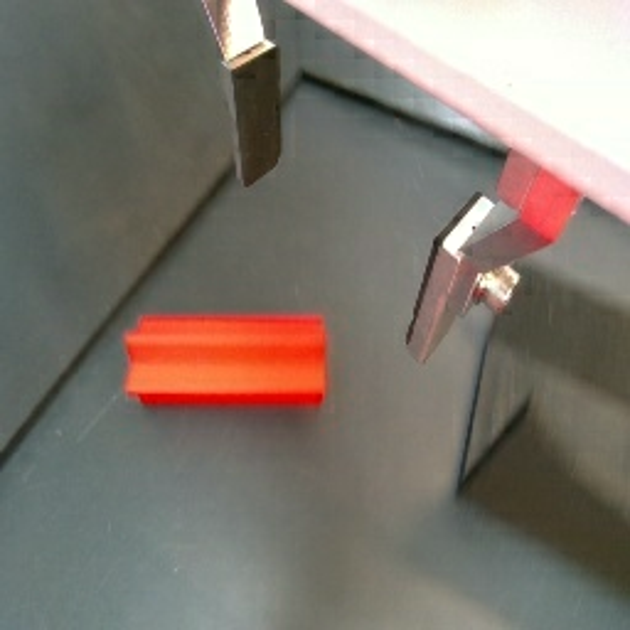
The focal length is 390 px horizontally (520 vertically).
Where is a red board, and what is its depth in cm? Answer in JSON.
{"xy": [205, 360], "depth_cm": 19.7}
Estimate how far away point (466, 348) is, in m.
0.237
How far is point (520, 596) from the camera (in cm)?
17.6
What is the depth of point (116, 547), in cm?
18.0
